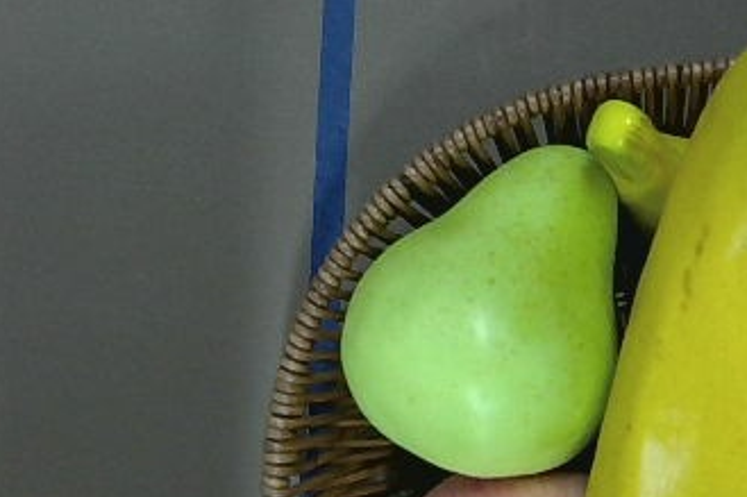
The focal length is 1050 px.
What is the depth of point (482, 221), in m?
0.268
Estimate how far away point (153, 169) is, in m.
0.331
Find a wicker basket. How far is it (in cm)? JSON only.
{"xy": [337, 486], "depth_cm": 30.5}
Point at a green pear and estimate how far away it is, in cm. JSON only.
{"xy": [480, 339], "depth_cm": 24.8}
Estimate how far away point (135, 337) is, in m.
0.332
